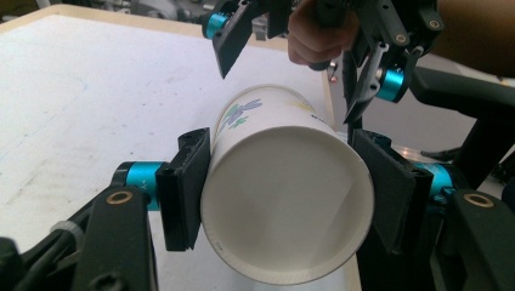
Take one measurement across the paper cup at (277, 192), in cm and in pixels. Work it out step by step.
True size ≈ 5.3 cm
Edge pixels: (217, 253), (335, 134)
Size in the image = √((335 - 217)² + (253 - 134)²) = 168 px
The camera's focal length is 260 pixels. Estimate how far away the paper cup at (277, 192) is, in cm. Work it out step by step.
Depth = focal length · true size / size in the image = 260 · 5.3 / 168 = 8.2 cm
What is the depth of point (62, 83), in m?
0.328
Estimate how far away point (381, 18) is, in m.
0.147
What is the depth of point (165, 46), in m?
0.439
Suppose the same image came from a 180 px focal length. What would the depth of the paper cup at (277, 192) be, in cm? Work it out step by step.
Depth = focal length · true size / size in the image = 180 · 5.3 / 168 = 5.7 cm
